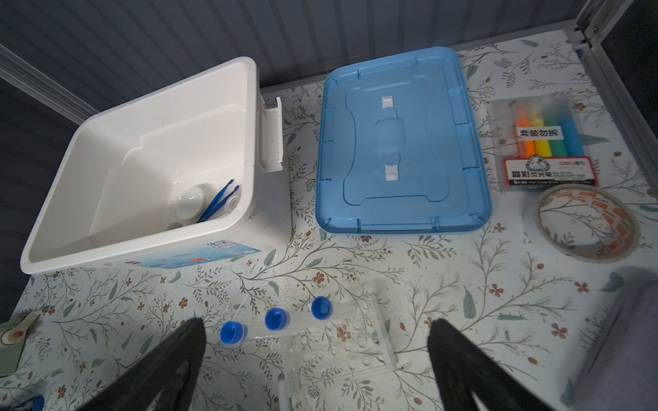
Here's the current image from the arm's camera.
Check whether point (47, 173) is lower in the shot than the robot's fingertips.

No.

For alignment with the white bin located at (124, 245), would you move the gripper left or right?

Left.

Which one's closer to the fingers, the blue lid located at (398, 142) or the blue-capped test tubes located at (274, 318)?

The blue-capped test tubes.

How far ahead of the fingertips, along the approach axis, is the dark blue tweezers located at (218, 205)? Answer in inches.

13.1 inches.

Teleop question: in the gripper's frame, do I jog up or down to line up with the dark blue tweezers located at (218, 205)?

Down.

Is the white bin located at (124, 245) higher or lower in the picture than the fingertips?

Higher.

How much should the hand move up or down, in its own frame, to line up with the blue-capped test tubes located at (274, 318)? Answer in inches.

2.9 inches down.

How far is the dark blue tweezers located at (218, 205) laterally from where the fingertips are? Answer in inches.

7.3 inches to the left.

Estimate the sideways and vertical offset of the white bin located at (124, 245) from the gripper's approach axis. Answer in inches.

7.9 inches to the left, 2.5 inches down.

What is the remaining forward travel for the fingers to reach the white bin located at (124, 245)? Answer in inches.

5.5 inches.

